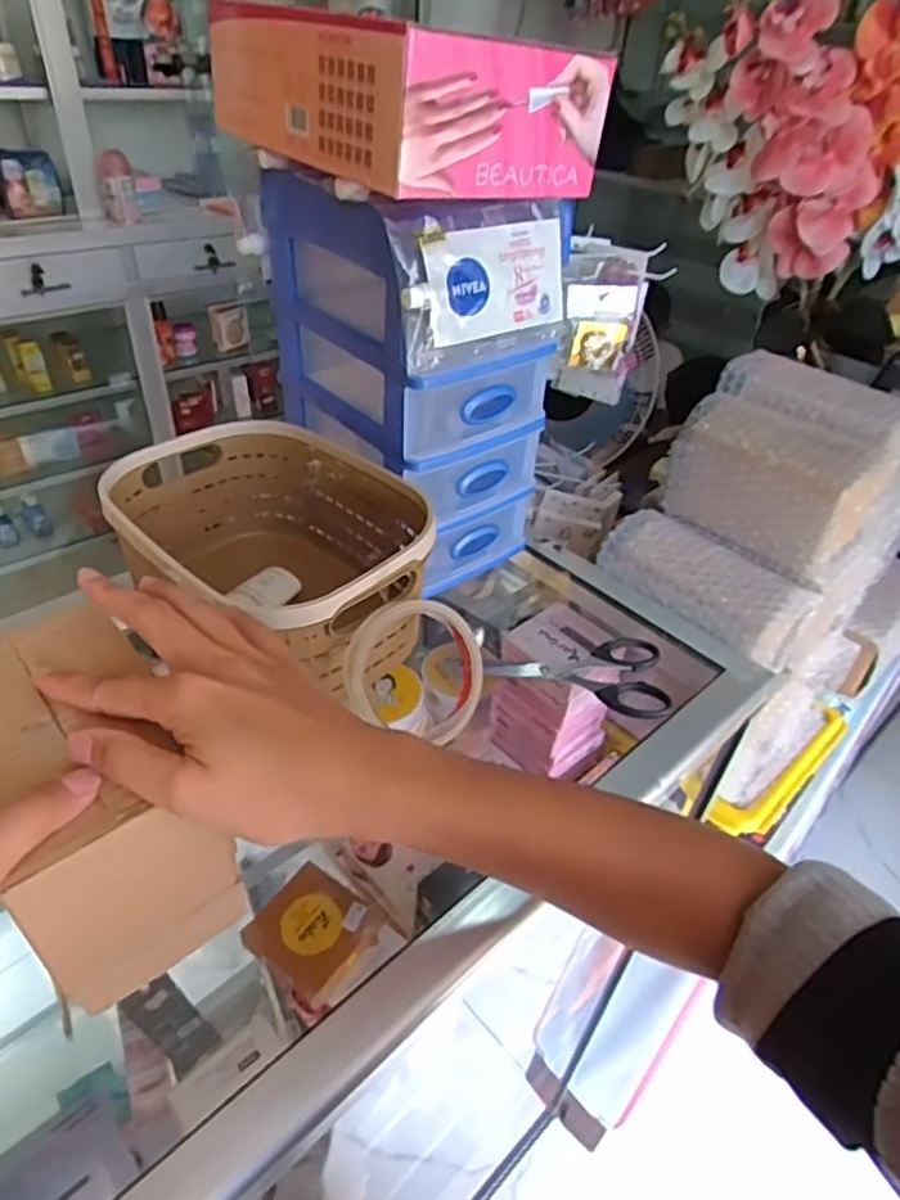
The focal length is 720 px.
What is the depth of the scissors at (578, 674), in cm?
51.2
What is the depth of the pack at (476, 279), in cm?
42.8
